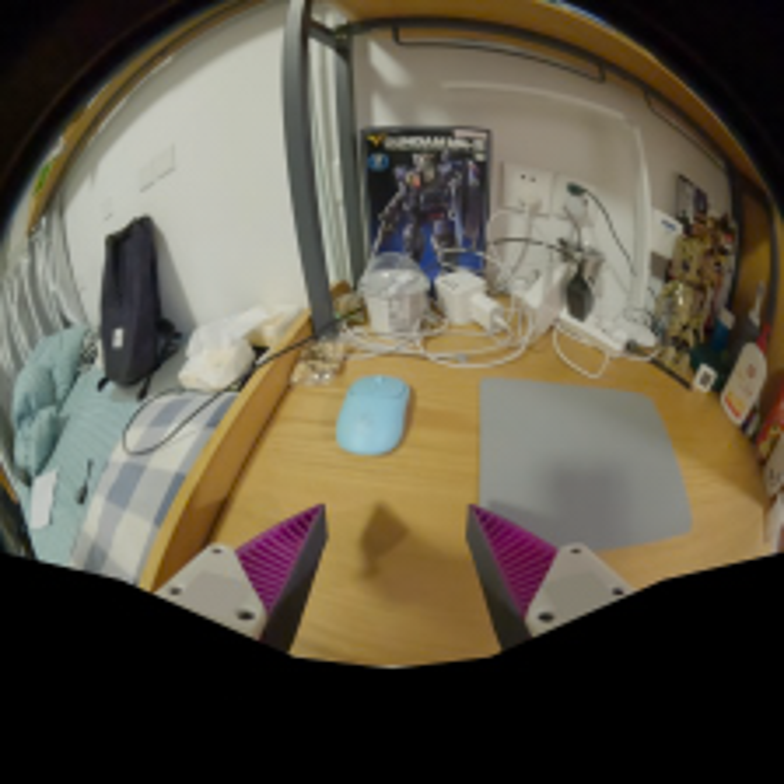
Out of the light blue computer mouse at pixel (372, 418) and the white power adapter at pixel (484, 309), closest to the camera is the light blue computer mouse.
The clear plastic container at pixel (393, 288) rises four inches from the table.
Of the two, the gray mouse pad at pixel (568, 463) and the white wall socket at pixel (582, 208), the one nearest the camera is the gray mouse pad.
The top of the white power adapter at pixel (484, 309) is two inches above the table.
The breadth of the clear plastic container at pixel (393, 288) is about three inches.
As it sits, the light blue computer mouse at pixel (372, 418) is one inch tall.
